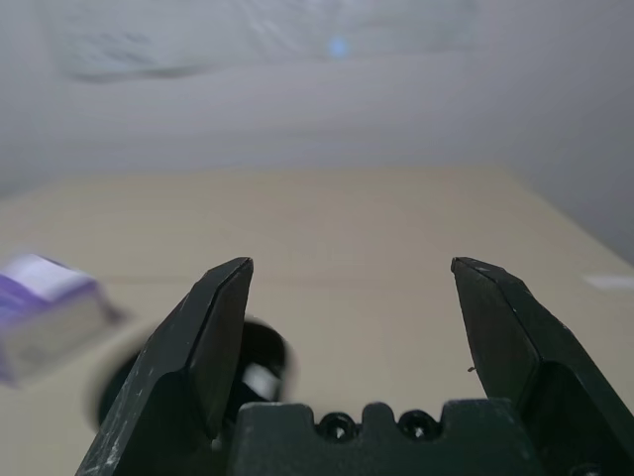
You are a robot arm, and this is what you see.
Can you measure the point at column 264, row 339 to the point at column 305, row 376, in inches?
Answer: 6.0 in
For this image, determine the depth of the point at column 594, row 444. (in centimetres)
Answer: 6.6 cm
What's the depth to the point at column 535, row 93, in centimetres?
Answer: 98.5 cm
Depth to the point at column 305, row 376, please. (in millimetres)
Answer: 325 mm
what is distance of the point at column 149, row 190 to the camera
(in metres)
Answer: 0.945 m
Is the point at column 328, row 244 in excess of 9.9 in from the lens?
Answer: yes
